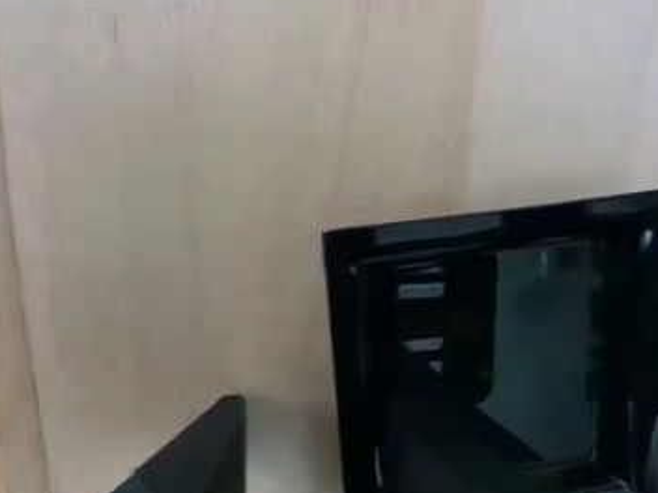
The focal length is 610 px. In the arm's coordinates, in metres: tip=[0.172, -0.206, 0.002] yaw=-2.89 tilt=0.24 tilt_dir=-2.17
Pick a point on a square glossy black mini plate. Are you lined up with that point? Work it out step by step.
Square glossy black mini plate: at (544, 348)
Where the gripper would land: (315, 418)
Gap right in the picture ≈ 0.037 m
Gap up in the picture ≈ 0.016 m
Picture right, in the arm's axes = (cos(yaw), sin(yaw)) = (cos(-2.89), sin(-2.89)) = (-0.969, -0.249)
Picture up, in the arm's axes = (-sin(yaw), cos(yaw)) = (0.249, -0.969)
Move = gap right × picture right + gap up × picture up = 0.037 × (-0.969, -0.249) + 0.016 × (0.249, -0.969) = (-0.032, -0.025) m
Goal = tip + move = (0.172, -0.206) + (-0.032, -0.025) = (0.140, -0.231) m
Distance to move = √((-0.032)² + (-0.025)²) = 0.041 m
Lined up (within 0.02 m)? 0.041 ≥ 0.02, so no
